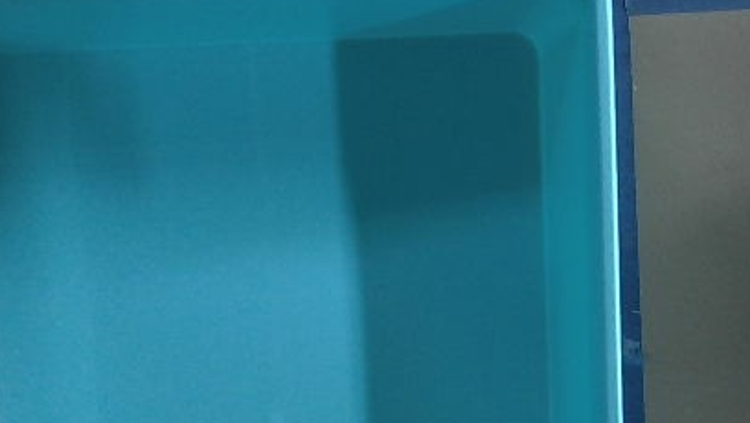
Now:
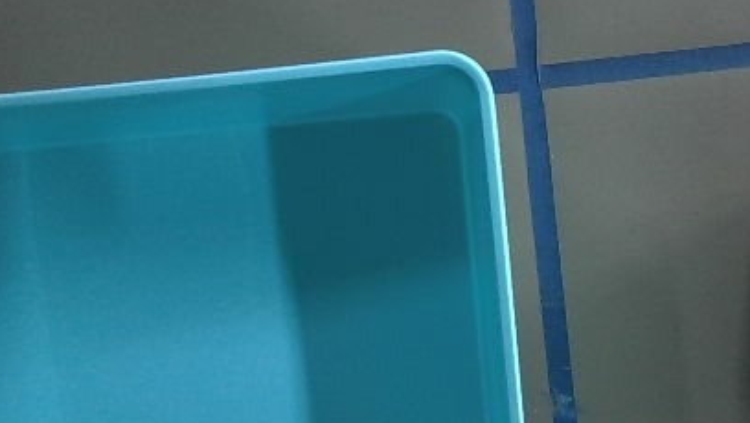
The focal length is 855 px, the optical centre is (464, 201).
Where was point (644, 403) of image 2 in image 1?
[714, 353]
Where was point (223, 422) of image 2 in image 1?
[273, 350]
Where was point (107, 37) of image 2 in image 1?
out of view
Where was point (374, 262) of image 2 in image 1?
[439, 190]
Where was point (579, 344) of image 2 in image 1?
[651, 289]
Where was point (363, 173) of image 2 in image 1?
[433, 96]
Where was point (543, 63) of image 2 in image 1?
out of view
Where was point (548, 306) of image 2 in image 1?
[620, 246]
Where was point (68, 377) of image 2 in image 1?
[112, 296]
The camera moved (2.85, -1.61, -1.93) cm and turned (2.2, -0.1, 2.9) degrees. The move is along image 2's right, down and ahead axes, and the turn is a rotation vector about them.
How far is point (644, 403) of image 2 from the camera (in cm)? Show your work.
Same point in image 1: (714, 353)
Lens distortion: small
With the camera's turn undone = (714, 353) rotated by (-2.2, 0.1, -2.9) degrees = (726, 374)
Shift in x = 726 - 644 = 82 px
Pixels from centre = 726 - 464 = 262 px
Depth = (focal length * move right - pixels from centre * move ahead) / shift = (855 * 2.85 - 262 * (-1.93)) / 82 = (2436.75 - (-505.66)) / 82 = 2942.41 / 82 = 35.9 cm
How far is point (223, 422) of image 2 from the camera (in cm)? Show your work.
Same point in image 1: (273, 350)
Lens distortion: small
With the camera's turn undone = (273, 350) rotated by (-2.2, 0.1, -2.9) degrees = (282, 394)
Shift in x = 282 - 223 = 59 px
Pixels from centre = 282 - 464 = -182 px
Depth = (focal length * move right - pixels from centre * move ahead) / shift = (855 * 2.85 - (-182) * (-1.93)) / 59 = (2436.75 - 351.26) / 59 = 2085.49 / 59 = 35.3 cm
